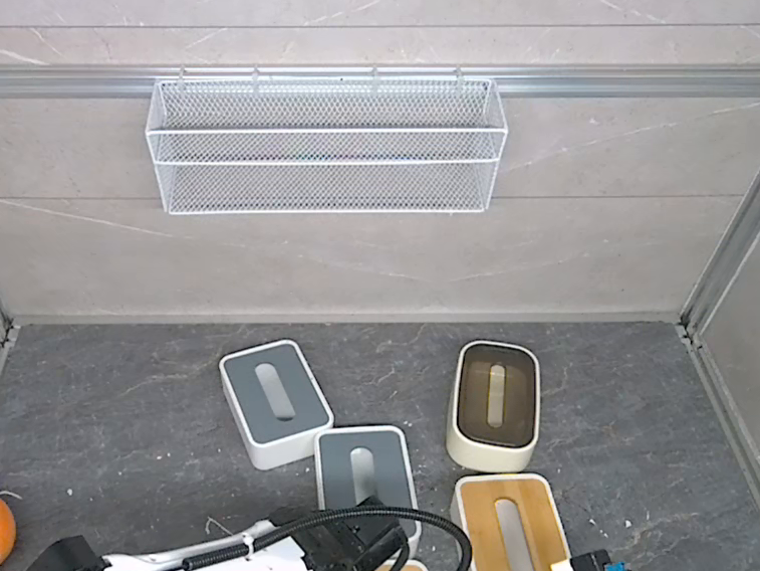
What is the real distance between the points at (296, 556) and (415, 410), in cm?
55.1
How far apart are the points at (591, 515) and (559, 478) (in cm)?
6.8
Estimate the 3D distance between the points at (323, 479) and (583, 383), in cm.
47.1
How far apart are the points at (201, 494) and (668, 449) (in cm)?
68.2
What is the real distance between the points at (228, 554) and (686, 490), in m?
0.75
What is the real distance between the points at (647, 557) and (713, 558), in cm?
8.5
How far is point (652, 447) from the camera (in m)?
1.08
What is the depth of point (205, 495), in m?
1.02
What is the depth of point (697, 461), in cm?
105.9
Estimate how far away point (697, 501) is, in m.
1.02
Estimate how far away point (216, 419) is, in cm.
110.6
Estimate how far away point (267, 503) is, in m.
1.01
